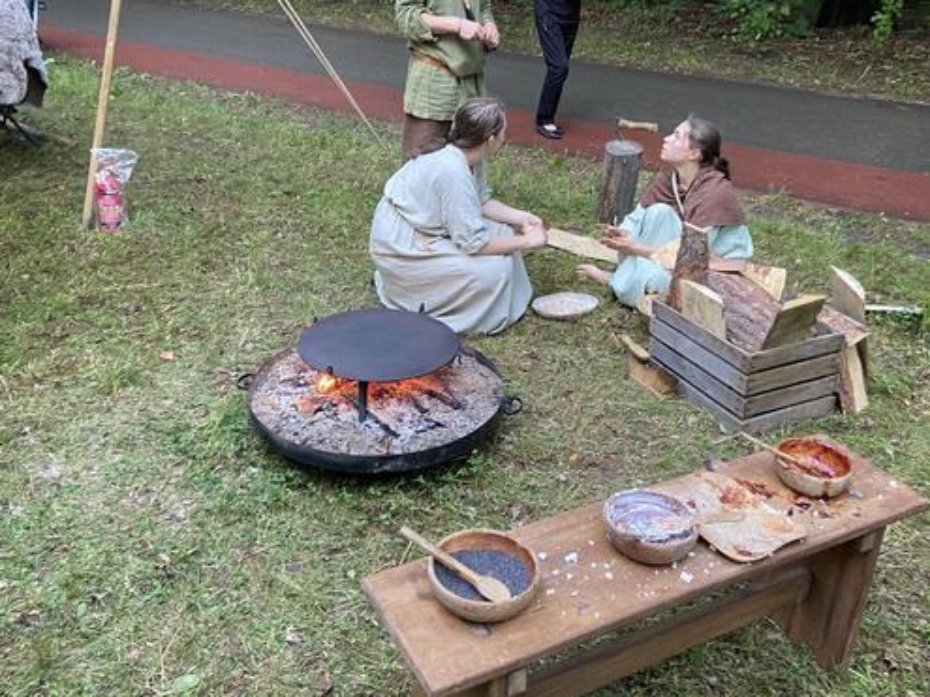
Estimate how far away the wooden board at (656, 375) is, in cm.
406.6
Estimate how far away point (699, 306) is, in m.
3.779
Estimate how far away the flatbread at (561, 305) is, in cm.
473.0
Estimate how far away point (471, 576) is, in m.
2.168
